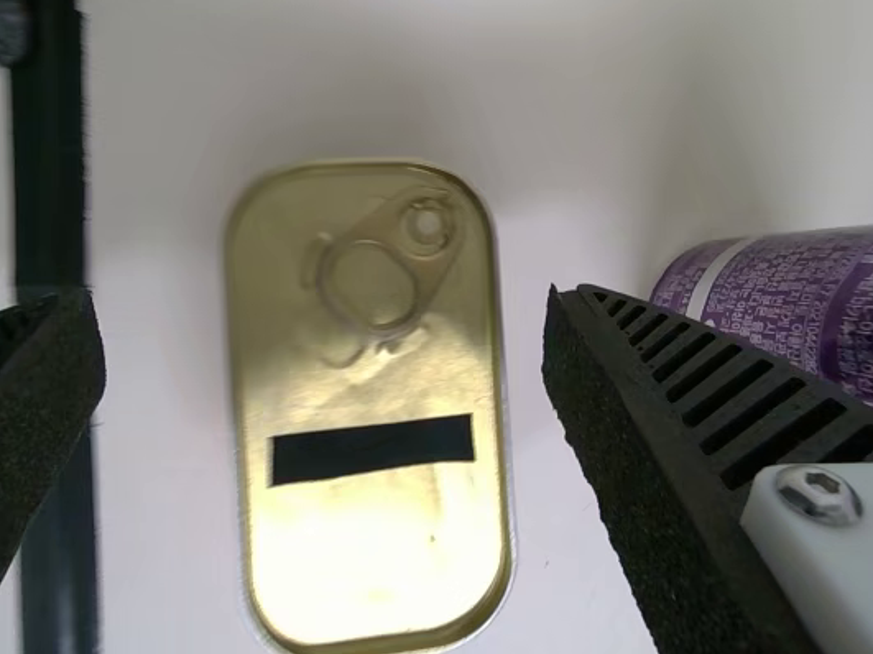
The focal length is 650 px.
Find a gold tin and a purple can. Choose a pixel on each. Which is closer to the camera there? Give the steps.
Gold tin: pixel (362, 262), depth: about 17.6 cm
Purple can: pixel (808, 298), depth: about 13.2 cm
Compare the depths: 13.2 < 17.6
Closer: purple can
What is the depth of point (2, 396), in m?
0.083
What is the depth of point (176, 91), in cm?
17.2
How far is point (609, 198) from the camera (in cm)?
18.9
